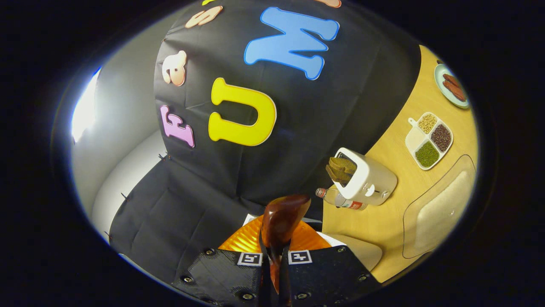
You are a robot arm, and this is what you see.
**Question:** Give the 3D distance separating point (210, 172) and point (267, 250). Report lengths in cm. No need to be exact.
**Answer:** 80 centimeters

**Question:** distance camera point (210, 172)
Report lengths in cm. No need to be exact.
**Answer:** 78 centimeters

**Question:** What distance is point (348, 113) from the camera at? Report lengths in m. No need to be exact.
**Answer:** 0.43 meters

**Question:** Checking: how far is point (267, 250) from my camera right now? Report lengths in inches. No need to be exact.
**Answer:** 3 inches

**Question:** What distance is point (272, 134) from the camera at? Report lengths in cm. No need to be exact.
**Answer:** 58 centimeters

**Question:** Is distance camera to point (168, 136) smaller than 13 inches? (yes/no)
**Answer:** no

